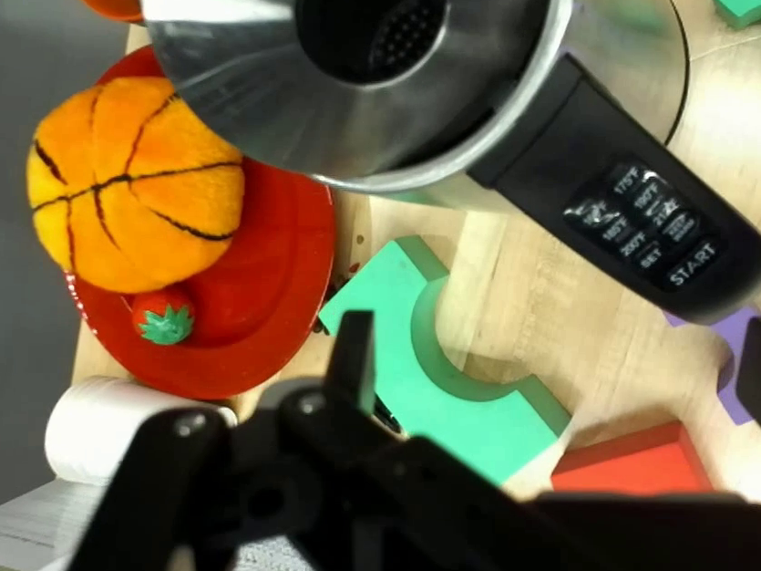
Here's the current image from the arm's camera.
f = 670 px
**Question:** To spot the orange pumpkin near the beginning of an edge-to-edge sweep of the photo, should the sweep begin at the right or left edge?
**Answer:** left

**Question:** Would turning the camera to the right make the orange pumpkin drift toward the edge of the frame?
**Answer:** yes

